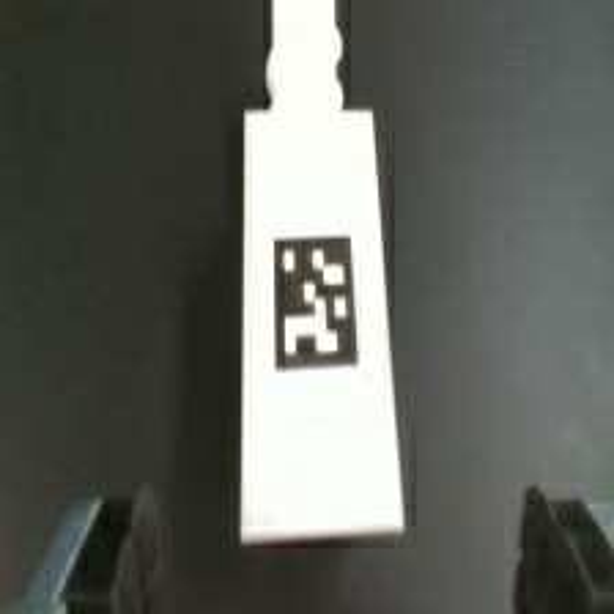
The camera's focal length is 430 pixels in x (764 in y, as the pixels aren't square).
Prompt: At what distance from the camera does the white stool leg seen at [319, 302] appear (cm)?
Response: 10.9 cm.

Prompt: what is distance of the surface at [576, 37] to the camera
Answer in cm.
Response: 17.8 cm.

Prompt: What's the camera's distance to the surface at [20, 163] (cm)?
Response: 15.1 cm.

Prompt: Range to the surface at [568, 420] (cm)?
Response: 14.0 cm.

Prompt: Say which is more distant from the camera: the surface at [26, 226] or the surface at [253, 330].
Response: The surface at [26, 226].

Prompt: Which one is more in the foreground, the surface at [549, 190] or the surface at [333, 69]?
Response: The surface at [333, 69].

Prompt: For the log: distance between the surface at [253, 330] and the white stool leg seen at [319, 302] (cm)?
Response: 1.7 cm.

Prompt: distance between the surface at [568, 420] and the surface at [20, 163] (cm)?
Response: 19.1 cm.

